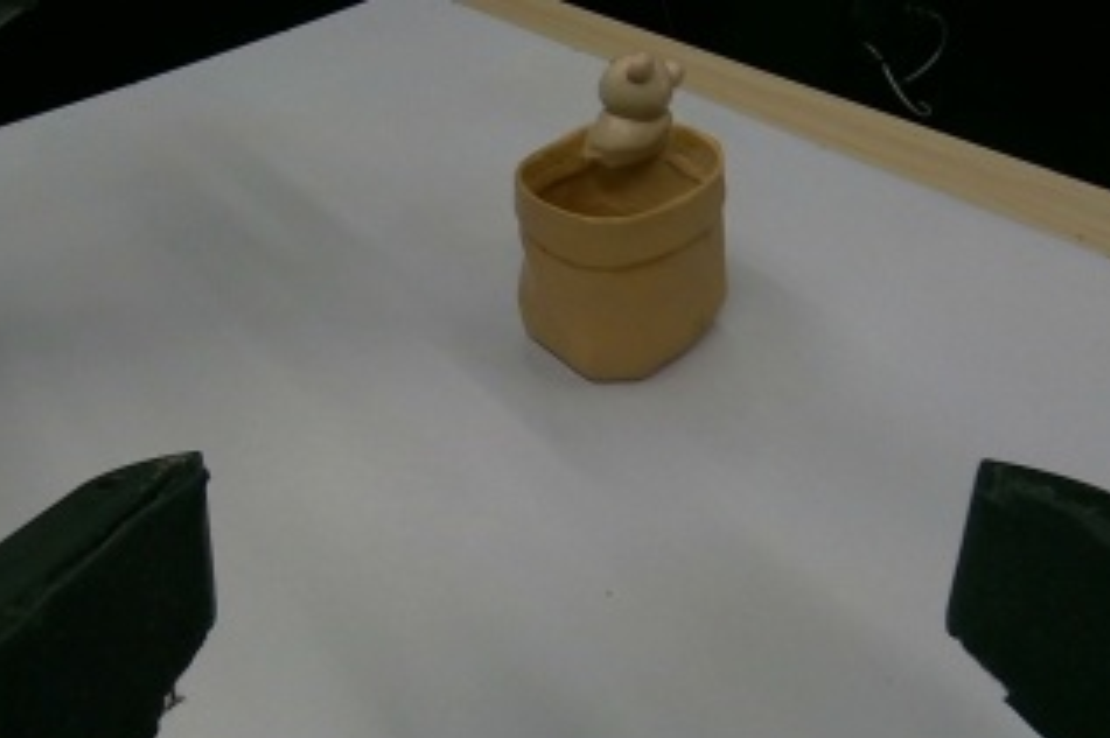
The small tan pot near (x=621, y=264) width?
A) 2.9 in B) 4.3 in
A
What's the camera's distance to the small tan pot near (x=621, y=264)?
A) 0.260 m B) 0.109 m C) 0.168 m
A
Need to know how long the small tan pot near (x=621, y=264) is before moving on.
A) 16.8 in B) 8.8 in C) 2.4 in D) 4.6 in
D
